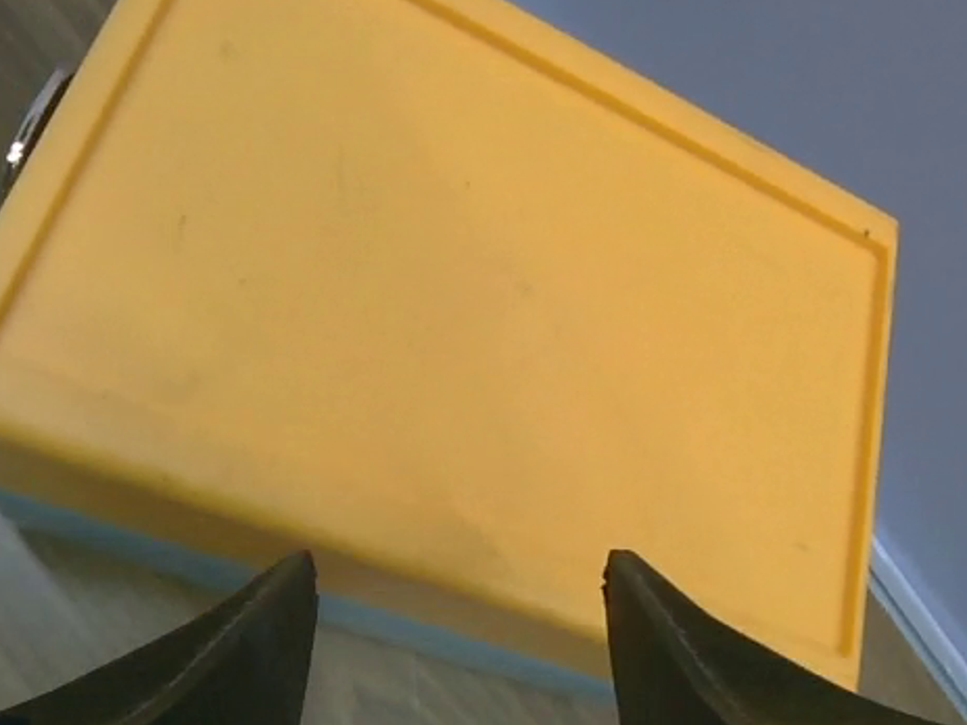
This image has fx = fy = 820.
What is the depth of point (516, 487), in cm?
19.7
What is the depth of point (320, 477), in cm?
17.8
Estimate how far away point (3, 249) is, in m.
0.165
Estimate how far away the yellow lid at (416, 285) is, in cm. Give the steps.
Actual size ≈ 22.9 cm
Edges: (29, 163), (877, 432)
Size in pixels = √((877 - 29)² + (432 - 163)²) = 890 px
Depth = focal length · actual size / size in pixels = 820 · 22.9 / 890 = 21.1 cm
